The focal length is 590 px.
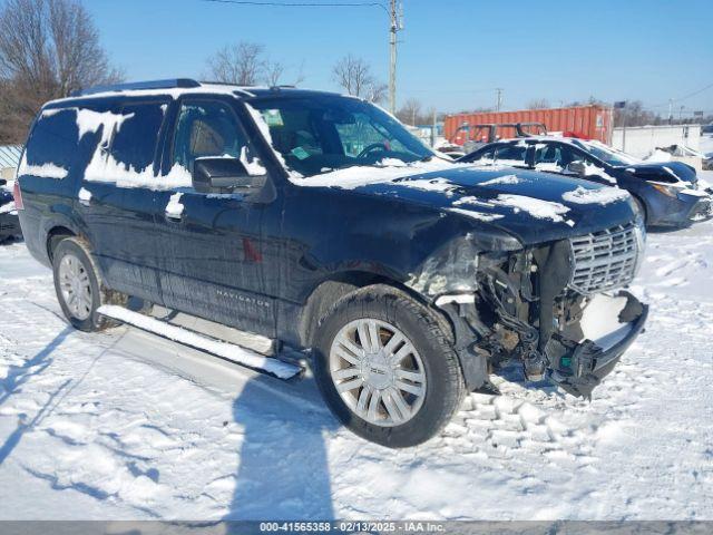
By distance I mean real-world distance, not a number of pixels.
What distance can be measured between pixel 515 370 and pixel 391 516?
1.89 meters

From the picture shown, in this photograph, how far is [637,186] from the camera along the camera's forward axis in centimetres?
941

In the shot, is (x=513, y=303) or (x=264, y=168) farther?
(x=264, y=168)

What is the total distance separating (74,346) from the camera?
16.2ft

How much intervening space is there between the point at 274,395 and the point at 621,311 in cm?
229

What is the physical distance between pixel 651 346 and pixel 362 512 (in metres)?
3.08

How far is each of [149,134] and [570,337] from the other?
10.9 ft

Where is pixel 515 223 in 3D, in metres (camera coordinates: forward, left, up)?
(2.88, -0.78, 0.22)

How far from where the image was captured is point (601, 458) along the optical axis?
313 centimetres

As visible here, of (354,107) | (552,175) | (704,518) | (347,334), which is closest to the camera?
(704,518)

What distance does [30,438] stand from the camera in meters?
3.40

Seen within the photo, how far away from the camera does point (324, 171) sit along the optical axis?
3.70 meters

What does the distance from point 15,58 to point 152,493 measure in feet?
116

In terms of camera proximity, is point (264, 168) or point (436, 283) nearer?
point (436, 283)

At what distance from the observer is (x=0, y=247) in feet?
33.2

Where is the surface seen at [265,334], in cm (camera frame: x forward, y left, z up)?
(380, 59, -44)

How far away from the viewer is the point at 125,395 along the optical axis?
156 inches

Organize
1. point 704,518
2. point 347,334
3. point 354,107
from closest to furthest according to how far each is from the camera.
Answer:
point 704,518, point 347,334, point 354,107

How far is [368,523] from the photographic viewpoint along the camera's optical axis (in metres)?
2.63

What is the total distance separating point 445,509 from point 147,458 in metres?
1.61

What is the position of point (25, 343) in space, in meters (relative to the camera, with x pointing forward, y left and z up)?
(5.00, 2.83, -0.65)

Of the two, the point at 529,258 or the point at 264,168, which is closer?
the point at 529,258

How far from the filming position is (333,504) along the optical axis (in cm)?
276
